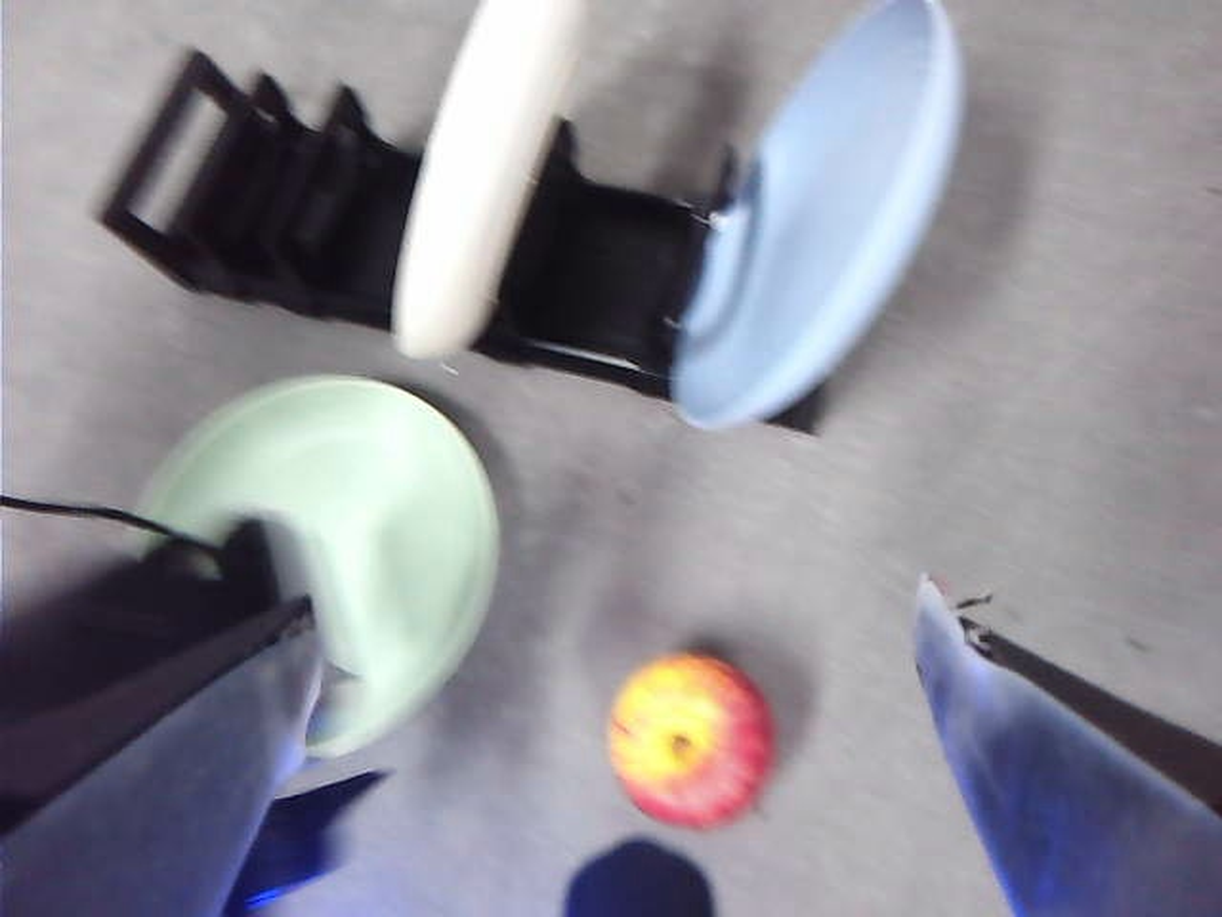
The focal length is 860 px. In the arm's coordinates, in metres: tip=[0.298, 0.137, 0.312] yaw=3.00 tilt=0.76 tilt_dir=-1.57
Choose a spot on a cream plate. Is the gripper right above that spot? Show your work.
Cream plate: pixel (480, 174)
Spot straight below the gripper: (698, 734)
Offset right in the picture ≈ -0.073 m
Offset up in the picture ≈ 0.192 m
Picture right, in the arm's axes = (cos(yaw), sin(yaw)) = (cos(3.00), sin(3.00)) = (-0.990, 0.141)
Picture up, in the arm's axes = (-sin(yaw), cos(yaw)) = (-0.141, -0.990)
Move = offset right × picture right + offset up × picture up = -0.073 × (-0.990, 0.141) + 0.192 × (-0.141, -0.990) = (0.045, -0.200) m
Target = tip + move = (0.298, 0.137) + (0.045, -0.200) = (0.343, -0.063) m
Length of the move = √(0.045² + (-0.200)²) = 0.205 m
Lined up (within 0.02 m)? 0.205 ≥ 0.02, so no
